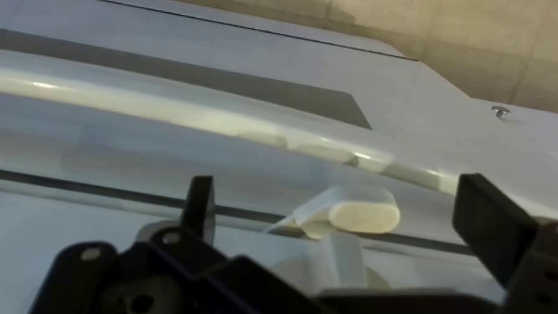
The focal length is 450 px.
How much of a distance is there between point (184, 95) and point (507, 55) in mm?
1011

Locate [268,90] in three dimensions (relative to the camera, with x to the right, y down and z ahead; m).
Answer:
(-0.010, -0.066, 0.441)

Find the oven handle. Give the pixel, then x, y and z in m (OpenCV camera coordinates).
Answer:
[132, 91], at (-0.072, -0.032, 0.217)

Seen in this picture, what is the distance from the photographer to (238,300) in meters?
0.087

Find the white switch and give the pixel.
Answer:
(365, 214)

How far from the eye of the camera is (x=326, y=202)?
0.201 metres

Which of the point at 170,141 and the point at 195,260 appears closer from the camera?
the point at 195,260

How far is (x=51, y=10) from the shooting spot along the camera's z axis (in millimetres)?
553

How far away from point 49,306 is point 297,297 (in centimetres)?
5.0

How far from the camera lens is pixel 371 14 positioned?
39.08 inches

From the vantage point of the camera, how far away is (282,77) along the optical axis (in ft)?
1.621

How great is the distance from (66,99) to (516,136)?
1.401 ft

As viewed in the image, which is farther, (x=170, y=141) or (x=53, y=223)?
(x=170, y=141)

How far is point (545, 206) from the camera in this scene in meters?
0.261

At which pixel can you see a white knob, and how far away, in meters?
(345, 262), 0.167 meters

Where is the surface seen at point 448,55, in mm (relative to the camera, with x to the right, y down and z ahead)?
(384, -231, 1040)

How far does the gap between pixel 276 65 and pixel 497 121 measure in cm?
25.1

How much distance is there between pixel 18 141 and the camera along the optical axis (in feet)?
0.822

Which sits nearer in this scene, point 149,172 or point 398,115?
point 149,172

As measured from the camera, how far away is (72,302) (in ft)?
0.299
